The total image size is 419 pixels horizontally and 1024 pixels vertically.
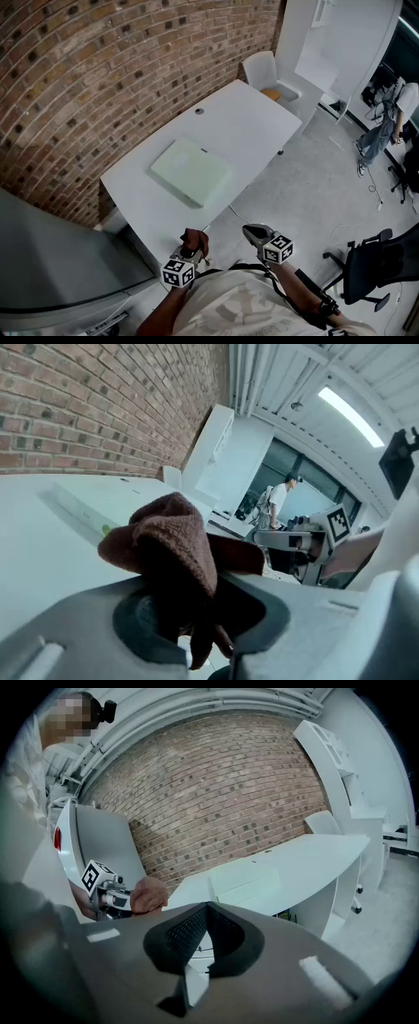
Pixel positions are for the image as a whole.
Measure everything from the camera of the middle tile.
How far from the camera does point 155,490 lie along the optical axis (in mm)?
807

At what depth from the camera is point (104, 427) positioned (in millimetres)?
440

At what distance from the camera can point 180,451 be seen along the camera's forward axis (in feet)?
4.605

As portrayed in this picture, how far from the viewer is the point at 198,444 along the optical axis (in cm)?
155.1

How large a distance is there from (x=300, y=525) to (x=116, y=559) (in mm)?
316

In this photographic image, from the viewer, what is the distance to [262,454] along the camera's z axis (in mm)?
2663

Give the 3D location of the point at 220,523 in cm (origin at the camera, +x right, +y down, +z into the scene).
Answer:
(24.4, 25.3, 270.6)

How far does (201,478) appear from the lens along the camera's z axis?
5.517 feet

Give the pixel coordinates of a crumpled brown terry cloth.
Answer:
[168, 537]

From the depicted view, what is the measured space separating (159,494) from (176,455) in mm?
794

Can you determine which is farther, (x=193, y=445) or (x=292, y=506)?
(x=292, y=506)

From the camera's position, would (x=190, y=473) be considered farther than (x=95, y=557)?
Yes

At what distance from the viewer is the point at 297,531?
0.253 meters

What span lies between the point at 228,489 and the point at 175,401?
214.6cm

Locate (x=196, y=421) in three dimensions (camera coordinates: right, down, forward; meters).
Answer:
(-0.145, -1.084, 1.344)

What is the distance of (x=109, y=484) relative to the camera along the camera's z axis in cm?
51.9

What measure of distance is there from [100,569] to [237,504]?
2.860 meters
